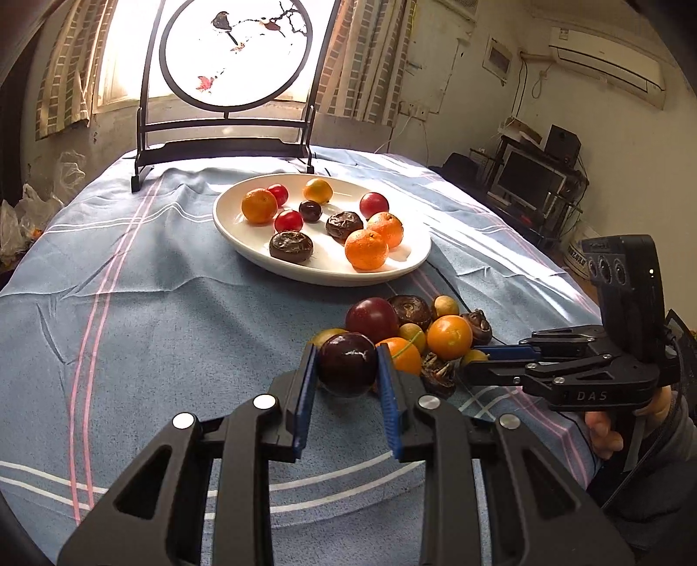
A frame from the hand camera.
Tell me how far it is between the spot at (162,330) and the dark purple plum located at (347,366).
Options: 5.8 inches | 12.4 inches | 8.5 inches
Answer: 5.8 inches
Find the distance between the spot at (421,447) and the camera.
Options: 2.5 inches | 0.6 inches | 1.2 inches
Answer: 2.5 inches
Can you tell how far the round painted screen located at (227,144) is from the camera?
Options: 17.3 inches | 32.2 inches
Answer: 17.3 inches
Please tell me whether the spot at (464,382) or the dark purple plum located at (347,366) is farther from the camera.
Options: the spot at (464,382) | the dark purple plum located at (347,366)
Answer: the spot at (464,382)
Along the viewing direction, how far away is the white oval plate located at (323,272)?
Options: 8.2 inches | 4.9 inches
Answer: 8.2 inches
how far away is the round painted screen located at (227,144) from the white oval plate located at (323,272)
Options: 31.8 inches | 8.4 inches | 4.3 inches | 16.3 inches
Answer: 16.3 inches
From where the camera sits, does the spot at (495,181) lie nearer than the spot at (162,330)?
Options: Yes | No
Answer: No
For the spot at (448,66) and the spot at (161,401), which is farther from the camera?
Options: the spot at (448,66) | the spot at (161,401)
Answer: the spot at (448,66)
